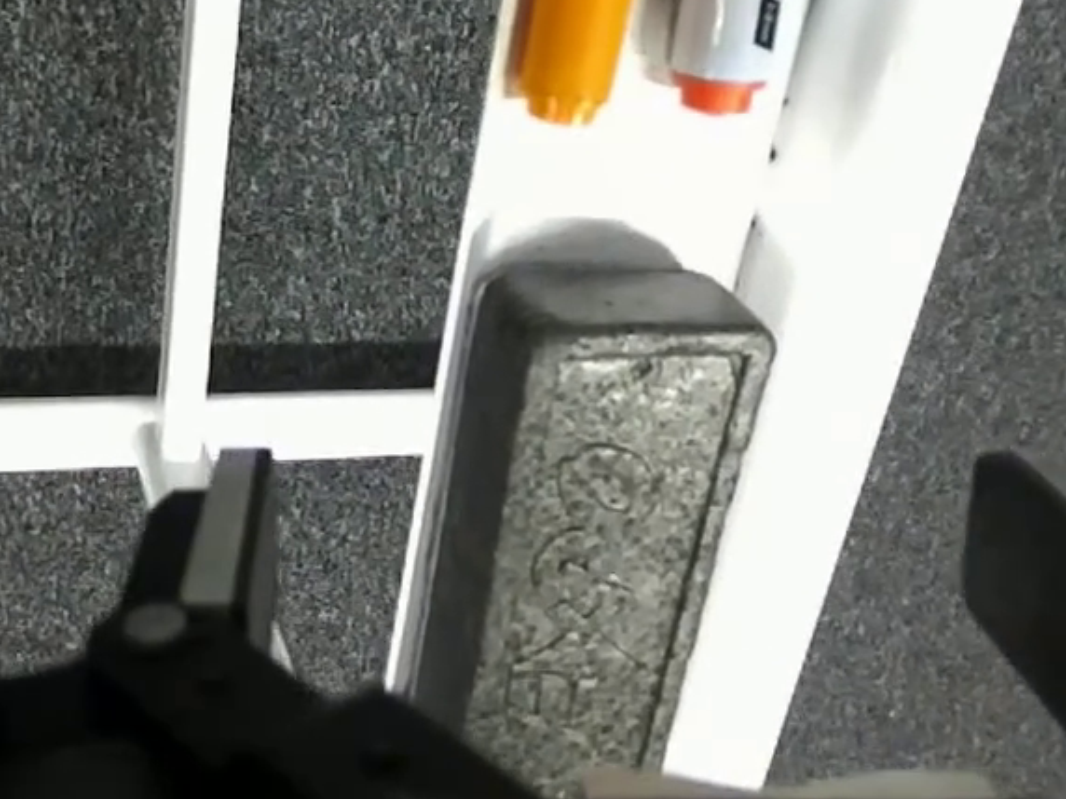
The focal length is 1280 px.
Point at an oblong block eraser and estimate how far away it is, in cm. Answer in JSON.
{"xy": [608, 526], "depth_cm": 24.5}
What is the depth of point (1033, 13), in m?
1.215
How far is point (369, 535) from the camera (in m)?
1.243
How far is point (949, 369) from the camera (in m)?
1.381
